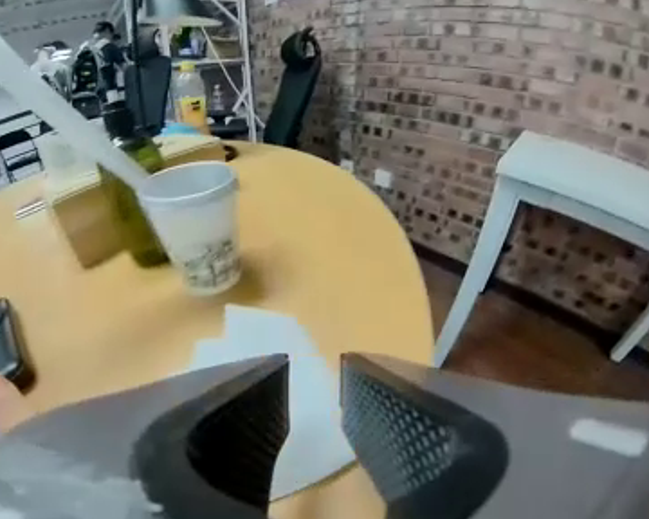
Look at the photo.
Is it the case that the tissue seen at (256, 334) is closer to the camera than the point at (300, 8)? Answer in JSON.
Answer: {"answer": true}
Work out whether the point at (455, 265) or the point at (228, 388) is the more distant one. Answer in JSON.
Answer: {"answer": "point at (455, 265)"}
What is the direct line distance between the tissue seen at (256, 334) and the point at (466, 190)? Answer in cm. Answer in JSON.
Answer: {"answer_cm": 120.1}
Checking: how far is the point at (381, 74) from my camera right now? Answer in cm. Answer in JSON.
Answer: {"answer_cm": 109.6}
